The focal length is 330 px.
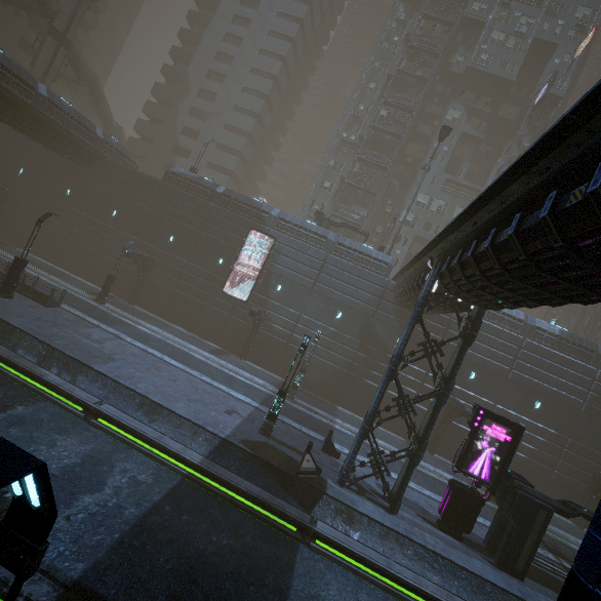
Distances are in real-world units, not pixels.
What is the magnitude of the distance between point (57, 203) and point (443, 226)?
144 ft

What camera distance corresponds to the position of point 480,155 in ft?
151

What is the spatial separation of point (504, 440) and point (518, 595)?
574 centimetres

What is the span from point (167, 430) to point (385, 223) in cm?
3667

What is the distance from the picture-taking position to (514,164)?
745 cm

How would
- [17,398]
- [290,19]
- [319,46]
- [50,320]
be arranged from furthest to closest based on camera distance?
1. [319,46]
2. [290,19]
3. [50,320]
4. [17,398]

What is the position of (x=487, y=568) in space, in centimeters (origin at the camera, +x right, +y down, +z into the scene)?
(803, 1147, 1397)

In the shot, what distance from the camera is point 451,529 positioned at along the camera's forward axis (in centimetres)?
1535

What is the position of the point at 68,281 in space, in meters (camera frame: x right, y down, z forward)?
(-20.60, -1.72, 29.80)

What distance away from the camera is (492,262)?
29.4 ft

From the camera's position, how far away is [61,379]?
48.2 feet

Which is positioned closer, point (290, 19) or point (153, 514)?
point (153, 514)

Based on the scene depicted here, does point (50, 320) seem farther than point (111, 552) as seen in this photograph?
Yes

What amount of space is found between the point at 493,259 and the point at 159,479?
1358 centimetres

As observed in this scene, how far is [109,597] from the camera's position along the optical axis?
7.99m

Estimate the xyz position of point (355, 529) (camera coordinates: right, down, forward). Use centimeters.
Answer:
(230, 950, 1369)

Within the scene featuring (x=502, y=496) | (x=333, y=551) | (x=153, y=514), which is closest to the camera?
(x=153, y=514)

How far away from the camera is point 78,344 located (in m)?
18.1

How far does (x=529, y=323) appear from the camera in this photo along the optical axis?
27502 millimetres

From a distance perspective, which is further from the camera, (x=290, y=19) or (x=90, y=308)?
(x=290, y=19)

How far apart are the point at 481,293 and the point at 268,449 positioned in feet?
38.4

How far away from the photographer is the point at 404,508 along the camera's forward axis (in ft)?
52.5

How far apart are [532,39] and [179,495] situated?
57.5 meters
